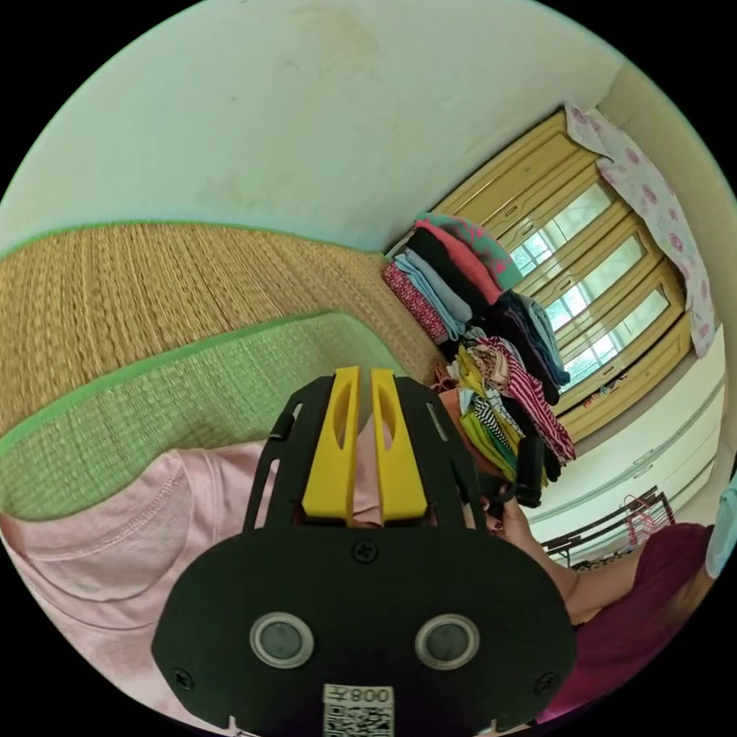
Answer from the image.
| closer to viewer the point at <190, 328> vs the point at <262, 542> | The point at <262, 542> |
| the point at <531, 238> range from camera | 119 cm |
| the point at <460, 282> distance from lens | 96 cm |
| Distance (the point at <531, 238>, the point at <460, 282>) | 87 cm |
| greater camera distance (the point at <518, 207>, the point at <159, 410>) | The point at <518, 207> |
